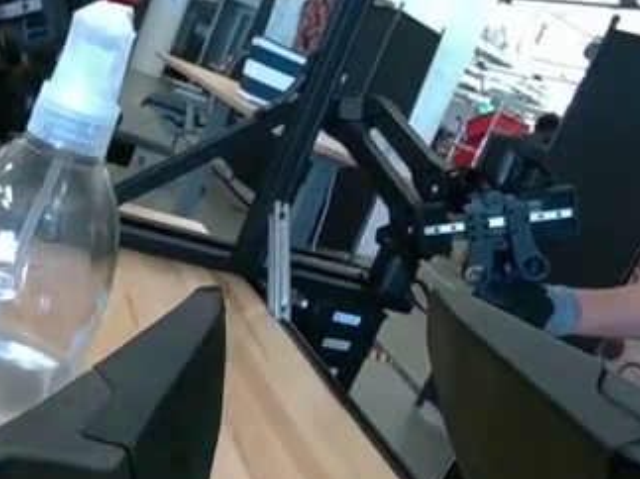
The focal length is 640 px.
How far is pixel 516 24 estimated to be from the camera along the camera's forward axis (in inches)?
173.35

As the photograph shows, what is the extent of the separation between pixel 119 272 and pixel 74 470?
651mm

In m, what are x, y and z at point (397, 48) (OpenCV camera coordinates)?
(0.457, -1.144, 3.821)

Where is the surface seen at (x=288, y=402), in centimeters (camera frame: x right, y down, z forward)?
(-2.8, 14.0, 55.9)

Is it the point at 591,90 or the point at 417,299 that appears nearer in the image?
the point at 417,299

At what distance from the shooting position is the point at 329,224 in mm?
2679

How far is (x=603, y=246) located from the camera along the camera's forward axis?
2.33m

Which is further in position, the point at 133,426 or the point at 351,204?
the point at 351,204

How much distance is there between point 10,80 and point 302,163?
1.128ft

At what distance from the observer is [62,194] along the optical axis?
24.3 cm

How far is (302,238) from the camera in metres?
2.60

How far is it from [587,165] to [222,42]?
2972 mm

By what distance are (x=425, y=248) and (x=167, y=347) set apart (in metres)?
0.83

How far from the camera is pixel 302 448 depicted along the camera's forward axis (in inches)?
19.69

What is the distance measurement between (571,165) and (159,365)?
260.6 cm

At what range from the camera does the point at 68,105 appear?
0.24 meters

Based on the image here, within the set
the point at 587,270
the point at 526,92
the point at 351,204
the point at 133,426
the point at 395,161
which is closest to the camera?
the point at 133,426

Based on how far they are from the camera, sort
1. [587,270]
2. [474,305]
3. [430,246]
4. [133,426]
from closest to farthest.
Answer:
[133,426] < [474,305] < [430,246] < [587,270]

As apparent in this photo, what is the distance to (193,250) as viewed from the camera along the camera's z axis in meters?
0.79

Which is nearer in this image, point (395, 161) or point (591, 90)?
point (395, 161)

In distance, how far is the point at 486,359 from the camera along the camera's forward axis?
8.6cm

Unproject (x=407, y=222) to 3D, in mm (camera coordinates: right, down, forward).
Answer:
(121, -25, 916)

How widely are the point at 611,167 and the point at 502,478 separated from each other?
2507mm
